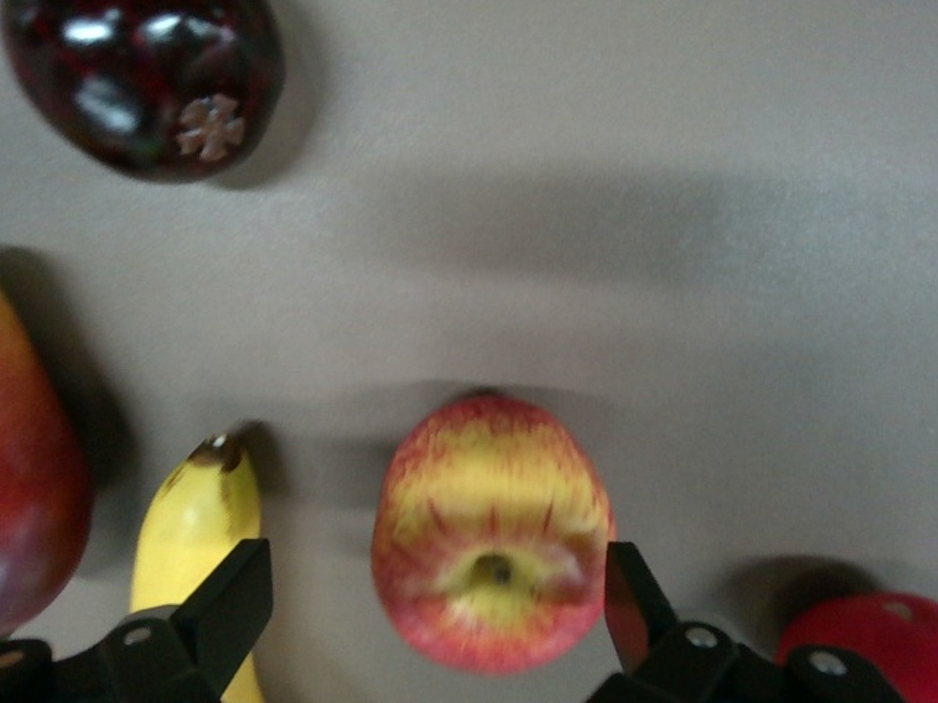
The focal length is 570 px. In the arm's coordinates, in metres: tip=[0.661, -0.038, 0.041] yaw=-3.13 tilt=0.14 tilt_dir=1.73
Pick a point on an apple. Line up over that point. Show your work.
Apple: pixel (494, 554)
Where the gripper would land: (438, 572)
Gap right in the picture ≈ 0.016 m
Gap up in the picture ≈ 0.015 m
Picture right, in the arm's axes = (cos(yaw), sin(yaw)) = (cos(-3.13), sin(-3.13)) = (-1.000, -0.012)
Picture up, in the arm's axes = (-sin(yaw), cos(yaw)) = (0.012, -1.000)
Move = gap right × picture right + gap up × picture up = 0.016 × (-1.000, -0.012) + 0.015 × (0.012, -1.000) = (-0.016, -0.015) m
Goal = tip + move = (0.661, -0.038) + (-0.016, -0.015) = (0.645, -0.053) m
Length of the move = √((-0.016)² + (-0.015)²) = 0.022 m
Lined up to begin with (within 0.02 m)? 0.022 ≥ 0.02, so no
